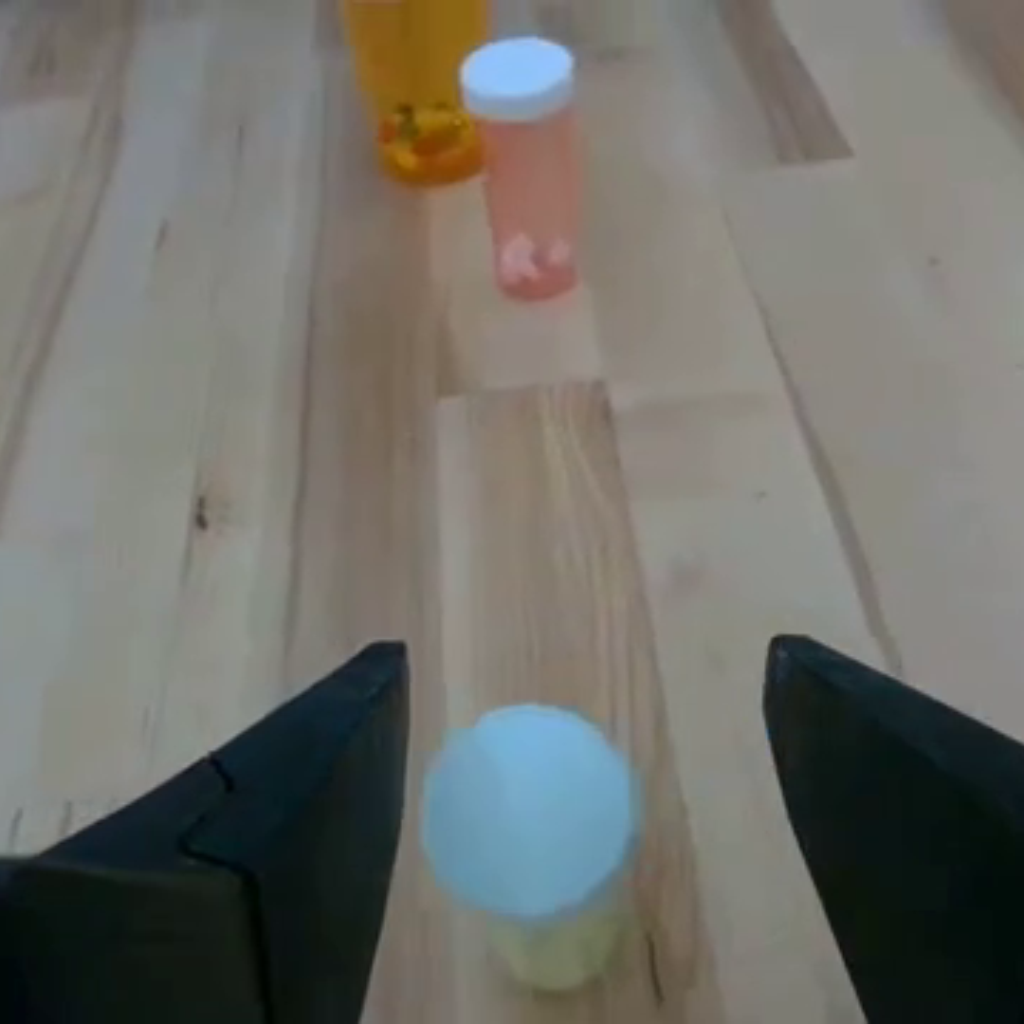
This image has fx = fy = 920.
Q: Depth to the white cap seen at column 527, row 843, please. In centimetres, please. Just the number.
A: 10.9
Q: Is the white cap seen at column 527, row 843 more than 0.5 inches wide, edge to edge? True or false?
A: true
